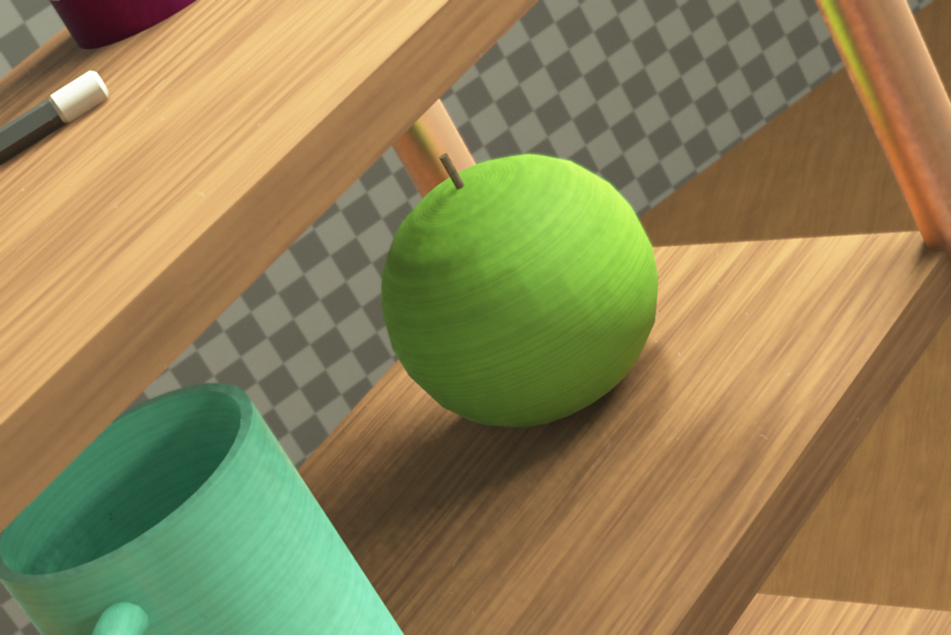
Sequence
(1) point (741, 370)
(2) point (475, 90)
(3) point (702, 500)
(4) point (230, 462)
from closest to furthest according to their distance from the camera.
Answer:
(4) point (230, 462), (3) point (702, 500), (1) point (741, 370), (2) point (475, 90)

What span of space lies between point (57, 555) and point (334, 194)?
15.0 cm

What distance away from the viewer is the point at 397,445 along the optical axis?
23.84 inches

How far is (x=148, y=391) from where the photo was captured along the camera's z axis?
12.045 feet

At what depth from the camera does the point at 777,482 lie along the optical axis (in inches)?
19.55

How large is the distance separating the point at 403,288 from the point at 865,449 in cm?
254.5

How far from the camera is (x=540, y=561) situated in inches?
20.38

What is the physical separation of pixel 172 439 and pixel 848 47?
196mm

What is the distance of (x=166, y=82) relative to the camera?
18.65 inches

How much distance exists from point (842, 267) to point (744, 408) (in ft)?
0.20

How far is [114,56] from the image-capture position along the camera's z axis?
0.52m

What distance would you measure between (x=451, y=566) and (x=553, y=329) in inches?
2.65

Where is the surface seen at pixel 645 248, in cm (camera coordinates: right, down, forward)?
(4.6, -1.8, 55.3)

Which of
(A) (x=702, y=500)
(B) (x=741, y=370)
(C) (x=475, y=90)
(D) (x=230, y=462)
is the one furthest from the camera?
(C) (x=475, y=90)

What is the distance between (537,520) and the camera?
1.752 ft

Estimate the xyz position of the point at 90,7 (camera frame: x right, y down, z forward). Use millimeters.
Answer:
(-98, -79, 523)

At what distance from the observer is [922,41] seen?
52.5 cm

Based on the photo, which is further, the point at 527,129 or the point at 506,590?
the point at 527,129

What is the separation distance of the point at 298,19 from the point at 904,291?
0.18 m

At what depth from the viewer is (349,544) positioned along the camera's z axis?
22.46 inches

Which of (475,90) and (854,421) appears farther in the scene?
(475,90)

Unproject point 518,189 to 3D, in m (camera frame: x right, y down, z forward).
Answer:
(0.011, -0.034, 0.541)

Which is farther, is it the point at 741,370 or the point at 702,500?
the point at 741,370
